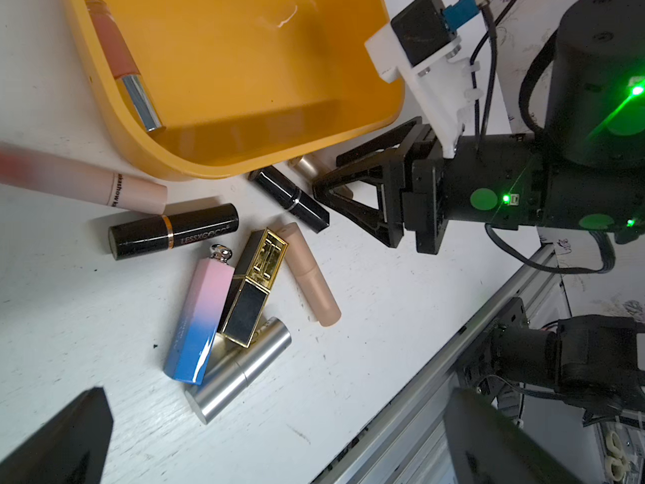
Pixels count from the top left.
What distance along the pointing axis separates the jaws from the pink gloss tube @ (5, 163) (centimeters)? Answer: 9.5
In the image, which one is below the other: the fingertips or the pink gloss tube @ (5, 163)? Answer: the fingertips
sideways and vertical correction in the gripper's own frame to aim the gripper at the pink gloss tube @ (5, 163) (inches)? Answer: 5.4 to the left, 1.4 up
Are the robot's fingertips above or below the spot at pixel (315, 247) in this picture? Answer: below
